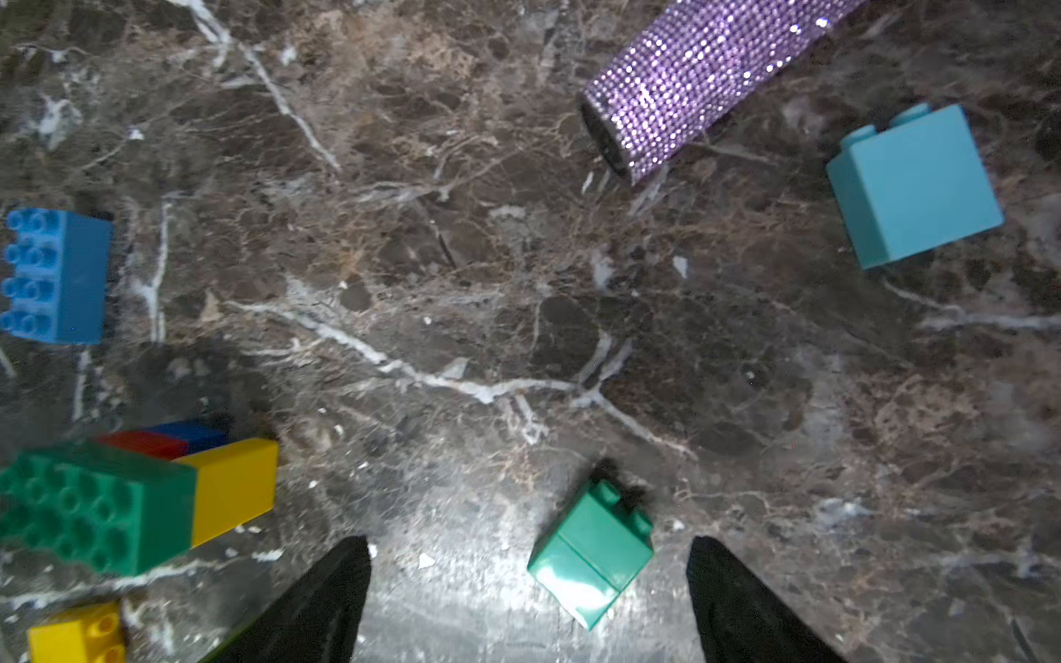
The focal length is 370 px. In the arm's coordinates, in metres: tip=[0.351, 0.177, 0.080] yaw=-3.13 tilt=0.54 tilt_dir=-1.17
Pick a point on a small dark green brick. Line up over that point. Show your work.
Small dark green brick: at (591, 552)
Where the gripper would land: (561, 473)
Error right in the image ≈ 0.014 m
Error up in the image ≈ -0.023 m
Image right, in the arm's axes = (cos(yaw), sin(yaw)) = (cos(-3.13), sin(-3.13)) = (-1.000, -0.012)
Image up, in the arm's axes = (-sin(yaw), cos(yaw)) = (0.012, -1.000)
Move = error right · image right + error up · image up = 0.014 · (-1.000, -0.012) + (-0.023) · (0.012, -1.000) = (-0.014, 0.023) m
New position = tip + move = (0.351, 0.177) + (-0.014, 0.023) = (0.337, 0.200) m
Length of the move = √((-0.014)² + 0.023²) = 0.027 m
Already lined up (within 0.02 m)? 0.027 ≥ 0.02, so no
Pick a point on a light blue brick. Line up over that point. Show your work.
Light blue brick: at (913, 184)
Where the gripper would land: (561, 473)
Error right in the image ≈ 0.118 m
Error up in the image ≈ 0.100 m
Image right, in the arm's axes = (cos(yaw), sin(yaw)) = (cos(-3.13), sin(-3.13)) = (-1.000, -0.012)
Image up, in the arm's axes = (-sin(yaw), cos(yaw)) = (0.012, -1.000)
Move = error right · image right + error up · image up = 0.118 · (-1.000, -0.012) + 0.100 · (0.012, -1.000) = (-0.117, -0.101) m
New position = tip + move = (0.351, 0.177) + (-0.117, -0.101) = (0.234, 0.076) m
Length of the move = √((-0.117)² + (-0.101)²) = 0.155 m
Already lined up (within 0.02 m)? 0.155 ≥ 0.02, so no
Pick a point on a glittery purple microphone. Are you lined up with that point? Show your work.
Glittery purple microphone: at (705, 74)
Where the gripper would land: (561, 473)
Error right in the image ≈ 0.050 m
Error up in the image ≈ 0.128 m
Image right, in the arm's axes = (cos(yaw), sin(yaw)) = (cos(-3.13), sin(-3.13)) = (-1.000, -0.012)
Image up, in the arm's axes = (-sin(yaw), cos(yaw)) = (0.012, -1.000)
Move = error right · image right + error up · image up = 0.050 · (-1.000, -0.012) + 0.128 · (0.012, -1.000) = (-0.048, -0.129) m
New position = tip + move = (0.351, 0.177) + (-0.048, -0.129) = (0.303, 0.048) m
Length of the move = √((-0.048)² + (-0.129)²) = 0.138 m
Lined up (within 0.02 m)? 0.138 ≥ 0.02, so no
